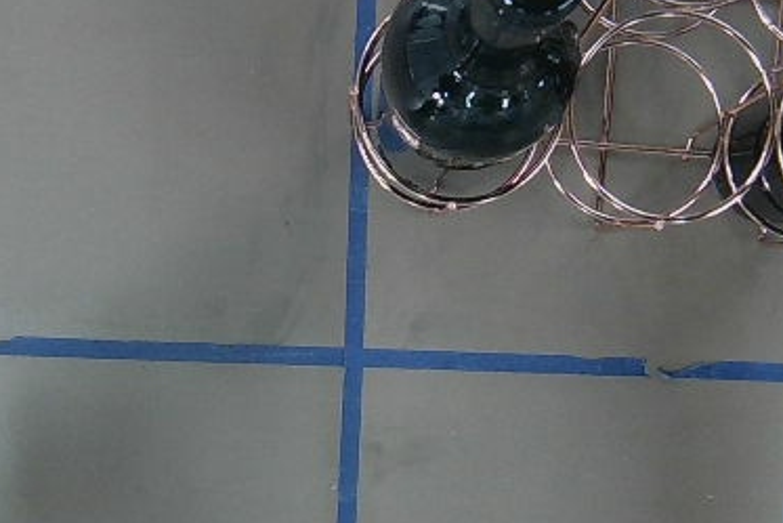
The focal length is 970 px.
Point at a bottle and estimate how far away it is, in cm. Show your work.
Pixel: (479, 59)
Opposite edges: (387, 30), (579, 50)
Size in pixels = sqrt((579 - 387)**2 + (50 - 30)**2) = 193 px
Physical size ~ 6.8 cm
Depth = focal length * physical size / size in pixels = 970 * 6.8 / 193 = 34.2 cm
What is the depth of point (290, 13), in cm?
50.0
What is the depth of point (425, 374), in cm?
50.8
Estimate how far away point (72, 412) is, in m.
0.501
